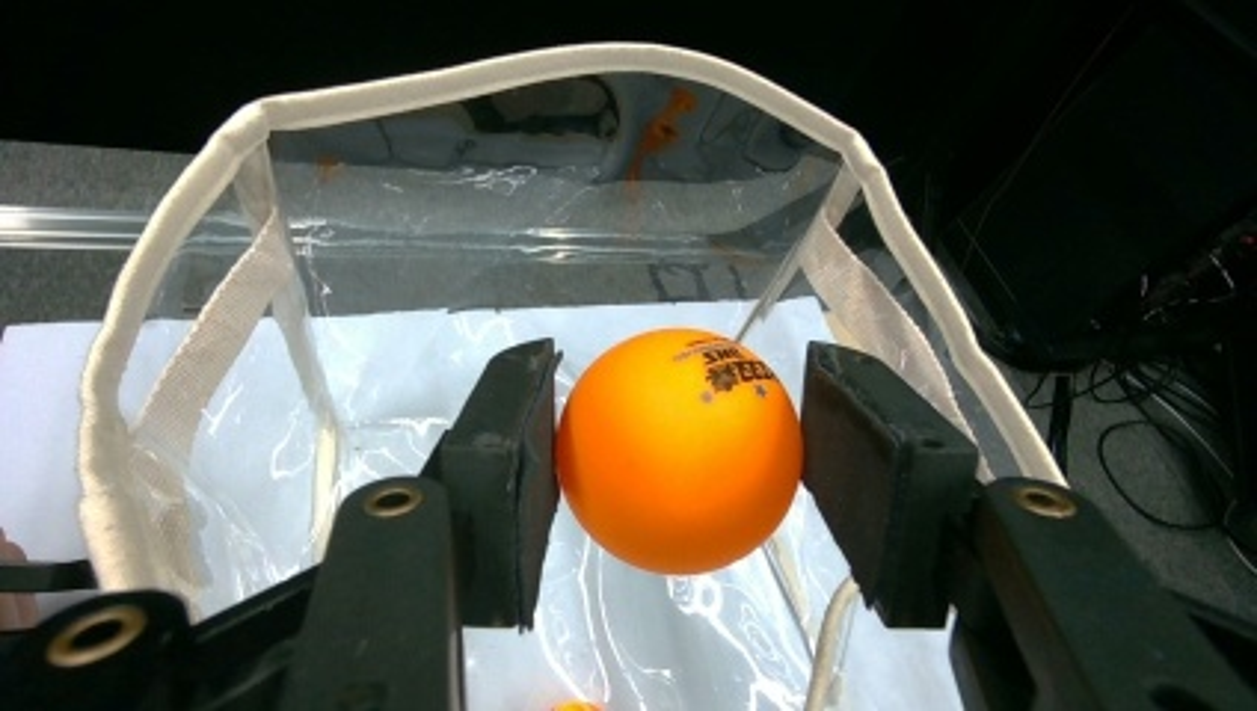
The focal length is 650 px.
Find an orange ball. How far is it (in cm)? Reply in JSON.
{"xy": [677, 448], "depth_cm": 7.8}
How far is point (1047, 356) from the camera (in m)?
1.410
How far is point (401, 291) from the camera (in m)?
0.366
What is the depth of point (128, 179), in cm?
119.6
